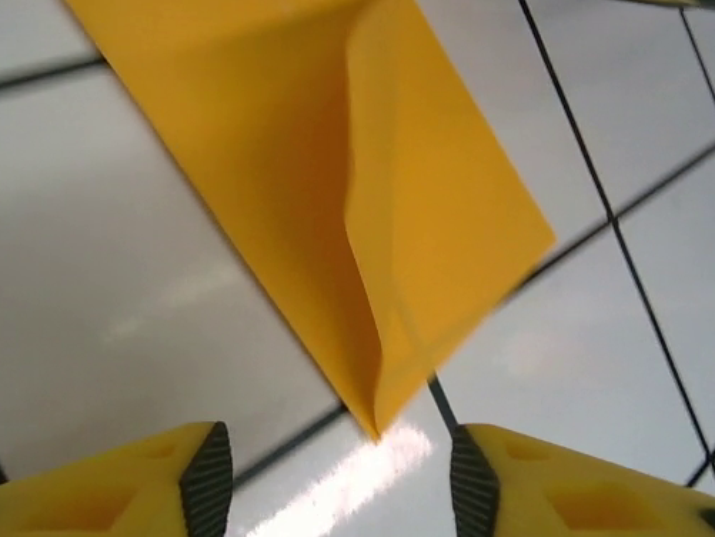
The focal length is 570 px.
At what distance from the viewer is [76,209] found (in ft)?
0.39

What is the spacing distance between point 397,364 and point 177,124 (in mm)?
84

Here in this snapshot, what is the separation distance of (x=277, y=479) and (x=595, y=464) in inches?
3.19

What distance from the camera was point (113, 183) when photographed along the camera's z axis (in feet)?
0.40

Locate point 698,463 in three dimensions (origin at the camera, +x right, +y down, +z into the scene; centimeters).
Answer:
(12.8, 7.3, 21.9)

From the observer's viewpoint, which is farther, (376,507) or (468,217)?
(468,217)

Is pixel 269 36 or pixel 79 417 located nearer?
pixel 79 417

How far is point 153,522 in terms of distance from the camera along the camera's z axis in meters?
0.06

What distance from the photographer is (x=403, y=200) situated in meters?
0.16

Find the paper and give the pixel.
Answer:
(307,140)

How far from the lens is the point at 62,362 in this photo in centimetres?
11.4

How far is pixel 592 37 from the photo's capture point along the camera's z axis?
0.22m

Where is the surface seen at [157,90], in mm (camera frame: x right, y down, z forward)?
(-47, -42, 129)

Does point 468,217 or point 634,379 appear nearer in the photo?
point 468,217

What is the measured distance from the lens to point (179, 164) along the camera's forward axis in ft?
0.43

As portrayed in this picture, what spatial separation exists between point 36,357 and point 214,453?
1.86 inches

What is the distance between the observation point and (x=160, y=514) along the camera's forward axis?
0.07 m

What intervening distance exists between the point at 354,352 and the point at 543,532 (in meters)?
0.09
